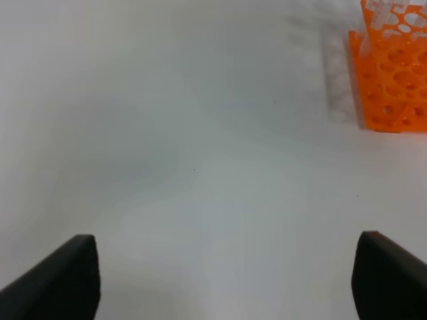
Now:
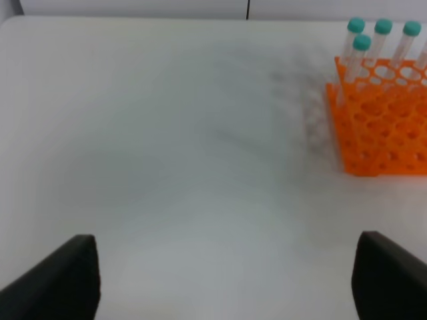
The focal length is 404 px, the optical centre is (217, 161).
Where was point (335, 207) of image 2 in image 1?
[354, 165]
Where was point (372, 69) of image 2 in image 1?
[402, 15]
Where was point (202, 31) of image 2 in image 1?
out of view
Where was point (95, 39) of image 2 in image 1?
out of view
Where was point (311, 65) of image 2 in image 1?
[333, 11]
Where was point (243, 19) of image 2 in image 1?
out of view
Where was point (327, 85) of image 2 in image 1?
[350, 32]
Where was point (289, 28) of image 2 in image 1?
out of view
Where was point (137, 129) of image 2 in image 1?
[141, 74]
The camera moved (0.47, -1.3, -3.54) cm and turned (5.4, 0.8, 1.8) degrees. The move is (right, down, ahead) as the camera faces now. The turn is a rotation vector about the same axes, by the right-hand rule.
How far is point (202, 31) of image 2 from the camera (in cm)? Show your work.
Match in image 1: out of view, so can't triangulate
Estimated depth ≈ 71.3 cm
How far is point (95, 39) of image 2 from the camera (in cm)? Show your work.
Match in image 1: out of view, so can't triangulate
Estimated depth ≈ 68.0 cm
